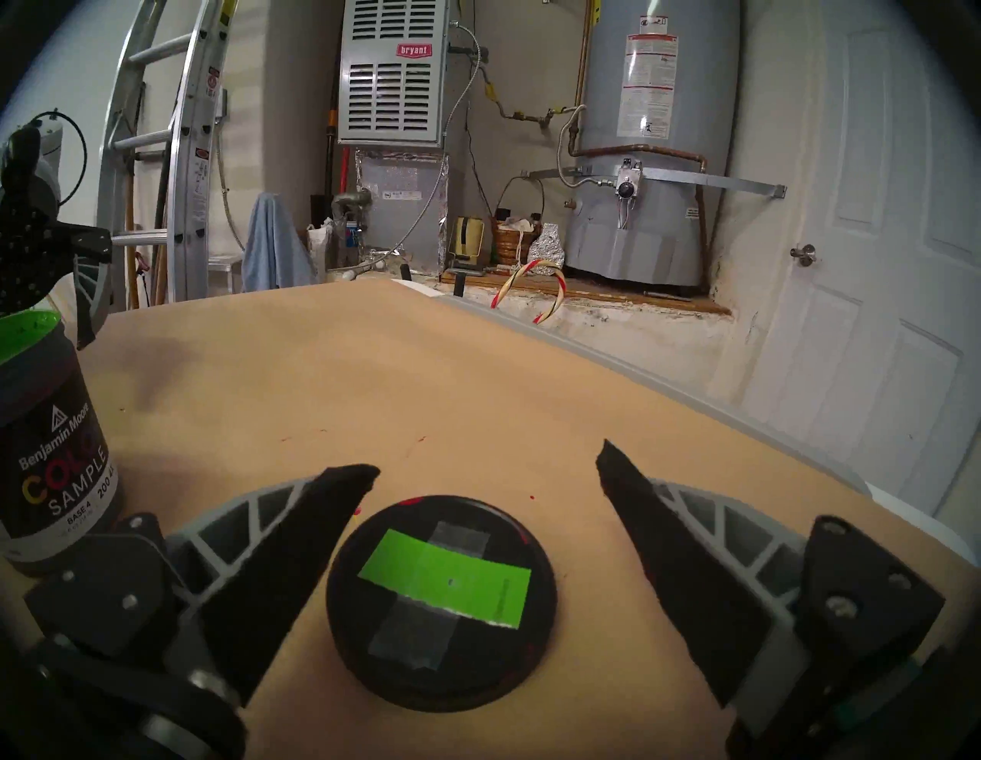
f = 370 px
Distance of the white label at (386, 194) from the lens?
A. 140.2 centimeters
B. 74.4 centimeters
A. 140.2 centimeters
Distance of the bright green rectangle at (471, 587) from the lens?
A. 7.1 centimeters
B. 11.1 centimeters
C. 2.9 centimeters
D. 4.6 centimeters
B. 11.1 centimeters
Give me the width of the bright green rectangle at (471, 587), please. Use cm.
1.9 centimeters.
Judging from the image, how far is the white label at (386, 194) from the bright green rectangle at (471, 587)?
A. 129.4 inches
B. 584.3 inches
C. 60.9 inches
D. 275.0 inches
C. 60.9 inches
